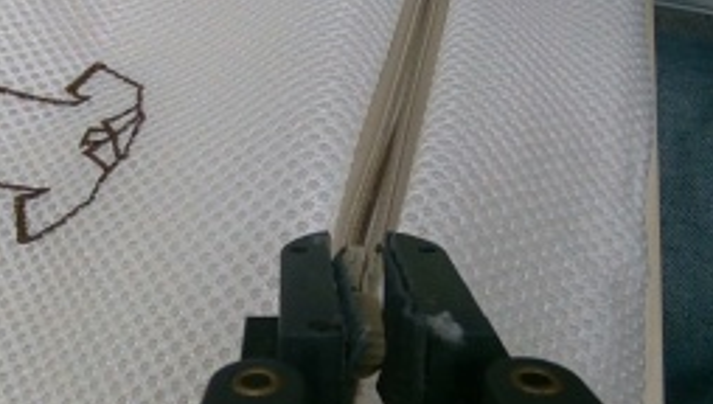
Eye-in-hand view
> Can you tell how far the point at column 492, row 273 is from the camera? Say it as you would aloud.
Fifteen centimetres.
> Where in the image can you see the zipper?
column 408, row 85
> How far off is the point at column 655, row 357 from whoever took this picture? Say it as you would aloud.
Fifteen centimetres.
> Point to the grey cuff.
Not in the image.
